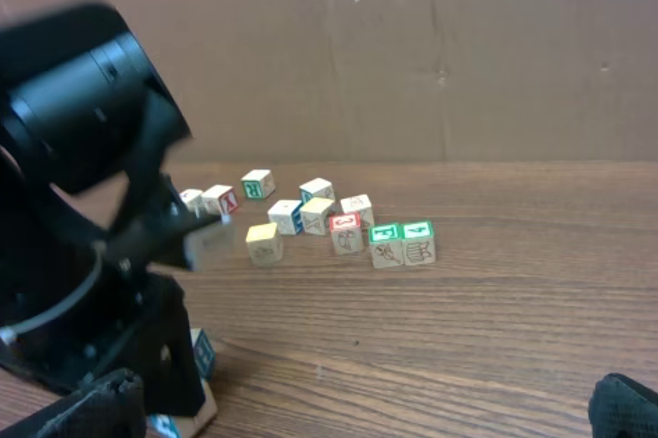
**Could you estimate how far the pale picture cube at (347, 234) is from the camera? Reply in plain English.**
Close to 45.7 centimeters.

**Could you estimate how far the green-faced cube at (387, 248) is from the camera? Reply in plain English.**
Close to 42.6 centimeters.

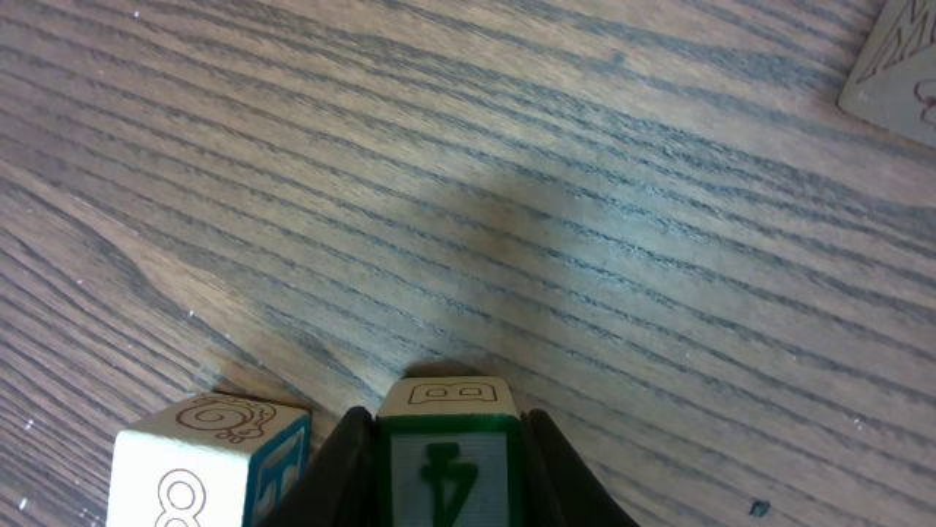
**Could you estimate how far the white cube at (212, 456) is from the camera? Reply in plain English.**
Close to 9.7 centimeters.

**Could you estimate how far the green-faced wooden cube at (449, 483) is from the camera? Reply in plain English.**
Close to 8.3 centimeters.

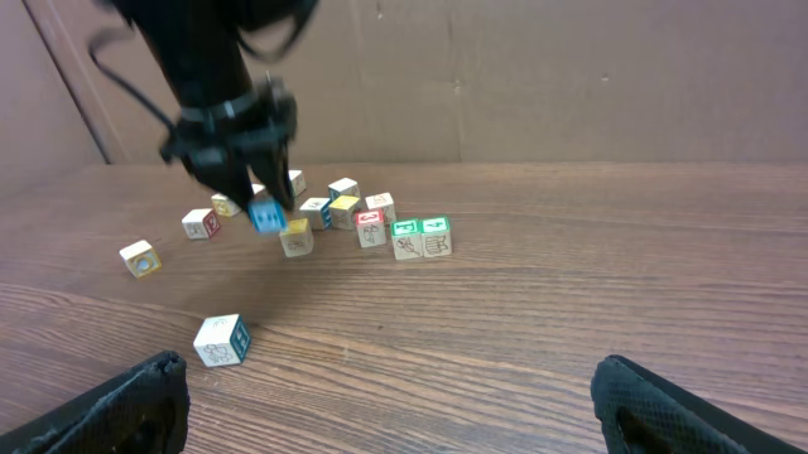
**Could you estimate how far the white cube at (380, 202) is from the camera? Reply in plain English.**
Close to 49.2 centimeters.

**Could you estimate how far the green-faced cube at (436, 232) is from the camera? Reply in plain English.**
Close to 42.0 centimeters.

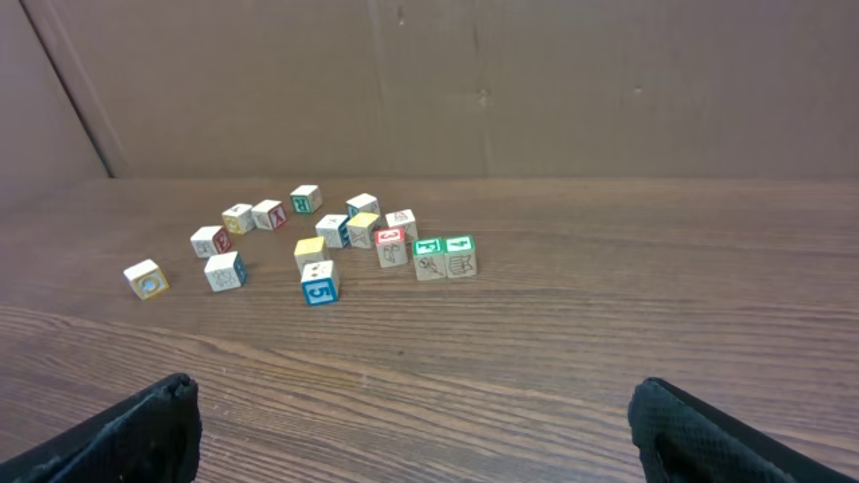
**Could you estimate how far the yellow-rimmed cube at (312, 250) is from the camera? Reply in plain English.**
Close to 46.3 centimeters.

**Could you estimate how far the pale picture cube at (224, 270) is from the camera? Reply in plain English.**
Close to 46.0 centimeters.

